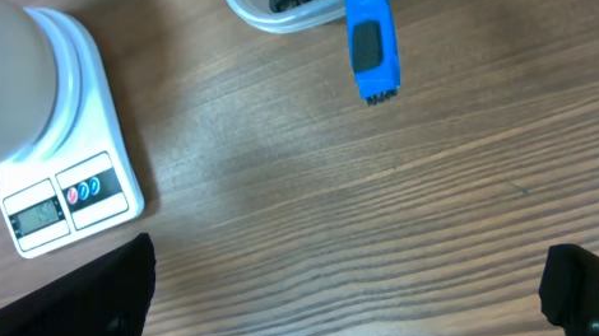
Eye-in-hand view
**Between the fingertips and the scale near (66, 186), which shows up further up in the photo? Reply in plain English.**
In the photo, the scale near (66, 186) appears further up.

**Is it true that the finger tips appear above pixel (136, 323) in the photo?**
Yep.

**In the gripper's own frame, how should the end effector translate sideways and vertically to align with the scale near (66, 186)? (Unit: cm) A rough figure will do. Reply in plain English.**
You'd move 26cm to the left and 14cm down.

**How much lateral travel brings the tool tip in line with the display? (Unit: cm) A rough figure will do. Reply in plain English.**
Around 29cm to the left.

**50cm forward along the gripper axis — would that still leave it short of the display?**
Nope.

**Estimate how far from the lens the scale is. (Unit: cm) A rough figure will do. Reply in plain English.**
Somewhere near 37cm.

